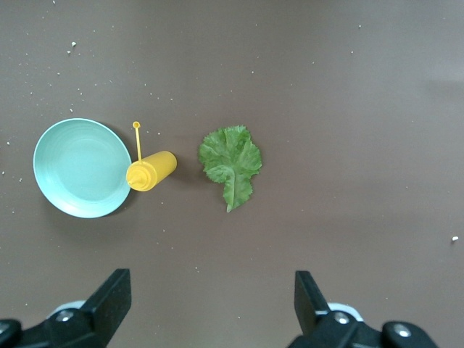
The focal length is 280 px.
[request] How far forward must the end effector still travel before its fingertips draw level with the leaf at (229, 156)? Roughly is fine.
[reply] 39 centimetres
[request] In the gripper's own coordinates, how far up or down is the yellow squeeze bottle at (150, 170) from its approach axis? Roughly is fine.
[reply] Up 4 centimetres
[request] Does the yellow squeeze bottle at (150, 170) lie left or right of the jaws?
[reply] Left
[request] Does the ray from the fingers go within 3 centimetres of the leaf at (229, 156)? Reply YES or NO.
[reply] NO
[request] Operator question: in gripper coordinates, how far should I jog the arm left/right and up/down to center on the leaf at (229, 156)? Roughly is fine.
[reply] Right 1 centimetre; up 5 centimetres
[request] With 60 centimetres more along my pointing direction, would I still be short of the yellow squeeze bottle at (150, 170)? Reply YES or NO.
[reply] NO
